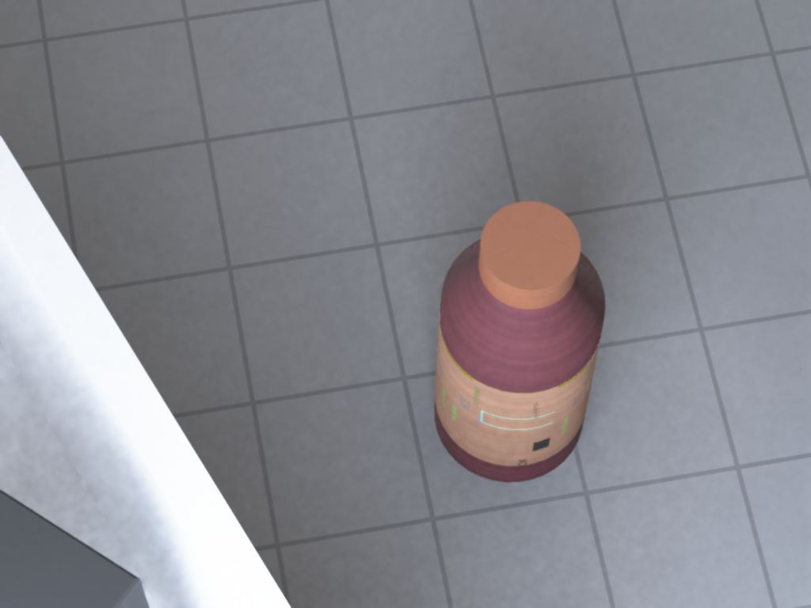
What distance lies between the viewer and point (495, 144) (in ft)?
2.906

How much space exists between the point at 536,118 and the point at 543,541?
0.165 m

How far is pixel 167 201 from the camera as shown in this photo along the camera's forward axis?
873mm

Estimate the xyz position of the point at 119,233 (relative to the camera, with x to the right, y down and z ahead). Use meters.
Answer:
(-0.102, -0.025, 0.868)

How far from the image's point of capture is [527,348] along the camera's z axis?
0.743 m

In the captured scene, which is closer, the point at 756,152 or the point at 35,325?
the point at 35,325

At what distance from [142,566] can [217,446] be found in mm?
64

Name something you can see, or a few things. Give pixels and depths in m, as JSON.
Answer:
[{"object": "bottle", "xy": [517, 345], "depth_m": 0.742}]

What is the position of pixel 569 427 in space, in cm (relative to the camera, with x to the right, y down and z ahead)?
(5.4, 4.1, 80.4)

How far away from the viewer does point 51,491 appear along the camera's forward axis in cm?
82.1

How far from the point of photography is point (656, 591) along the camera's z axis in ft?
2.660

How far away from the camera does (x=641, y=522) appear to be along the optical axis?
2.695 feet

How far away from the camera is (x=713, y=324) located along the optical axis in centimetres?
85.5

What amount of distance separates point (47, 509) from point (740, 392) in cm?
24.1

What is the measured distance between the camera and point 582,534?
81.9cm

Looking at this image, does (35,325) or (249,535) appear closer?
(35,325)

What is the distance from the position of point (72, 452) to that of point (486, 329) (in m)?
0.156

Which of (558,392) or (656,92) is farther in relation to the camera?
(656,92)
